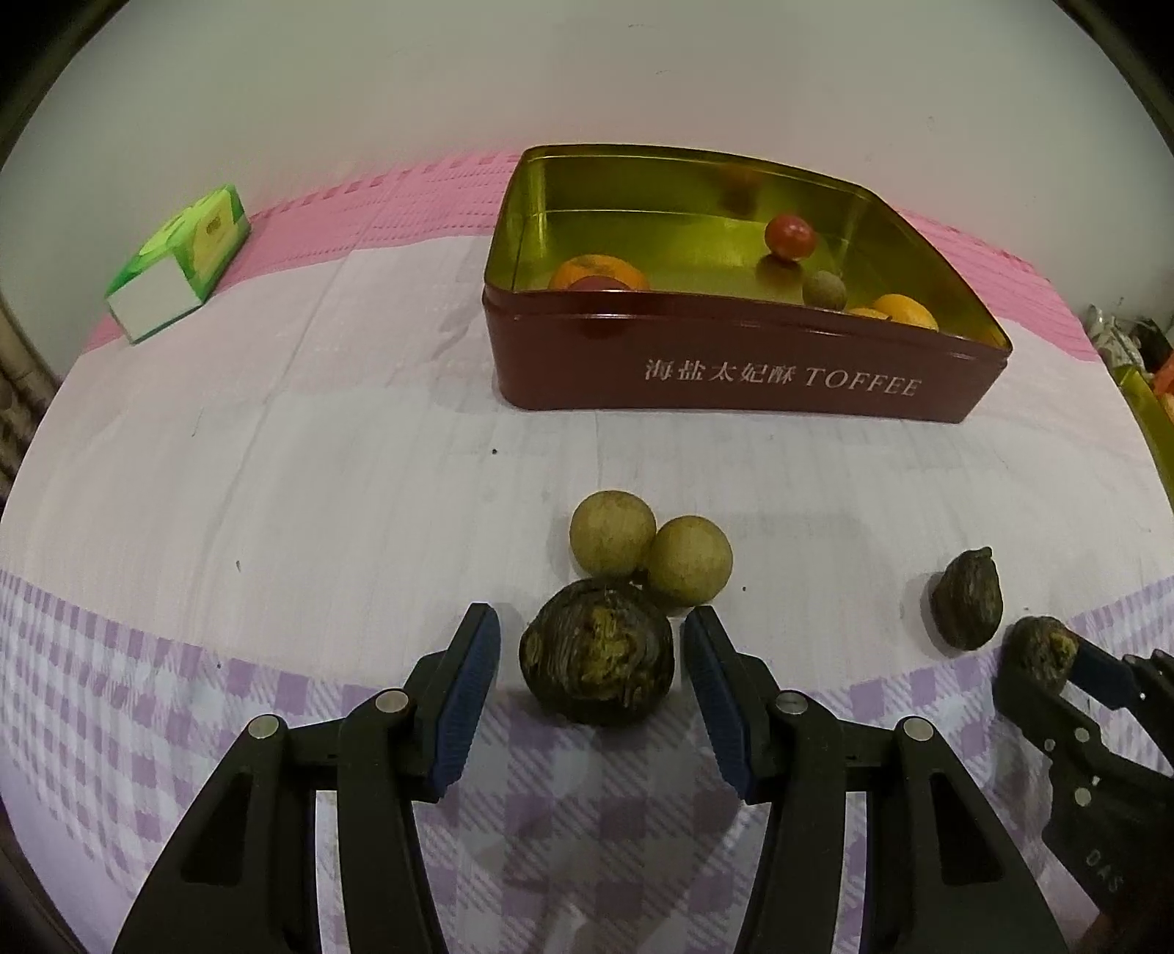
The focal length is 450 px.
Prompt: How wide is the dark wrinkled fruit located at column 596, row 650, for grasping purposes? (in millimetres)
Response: around 38 mm

